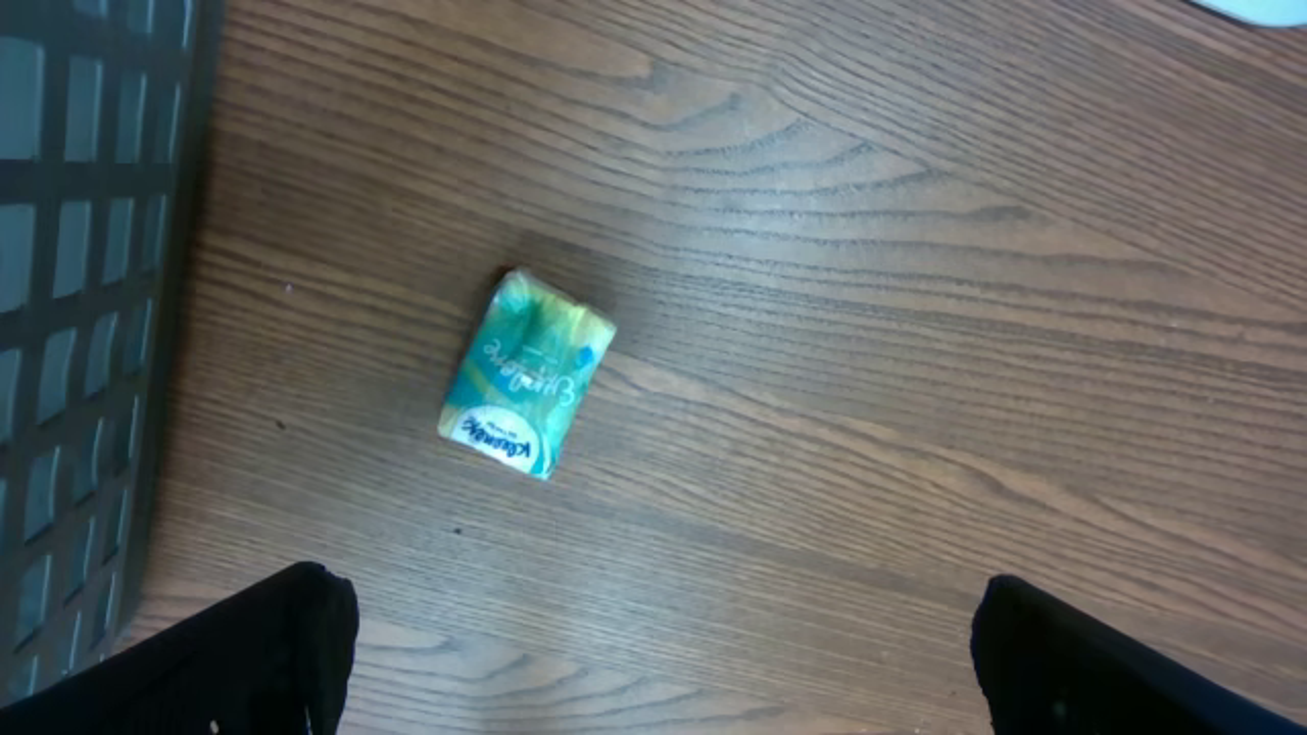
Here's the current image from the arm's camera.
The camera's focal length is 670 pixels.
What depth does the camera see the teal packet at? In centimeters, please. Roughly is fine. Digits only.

26

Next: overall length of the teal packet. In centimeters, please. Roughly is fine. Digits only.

7

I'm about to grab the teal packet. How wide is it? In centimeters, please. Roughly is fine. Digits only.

5

